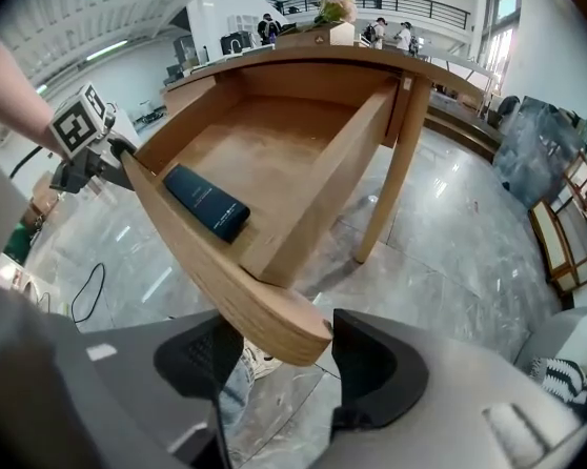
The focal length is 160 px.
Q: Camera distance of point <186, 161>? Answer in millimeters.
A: 235 millimeters.
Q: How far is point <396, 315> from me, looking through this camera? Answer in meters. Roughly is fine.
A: 0.35 meters.
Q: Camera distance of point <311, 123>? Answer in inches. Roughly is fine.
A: 8 inches.
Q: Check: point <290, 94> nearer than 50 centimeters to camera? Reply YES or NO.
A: YES.
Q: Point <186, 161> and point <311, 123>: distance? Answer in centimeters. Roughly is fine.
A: 22 centimeters.
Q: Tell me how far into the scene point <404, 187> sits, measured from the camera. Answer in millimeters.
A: 608 millimeters.
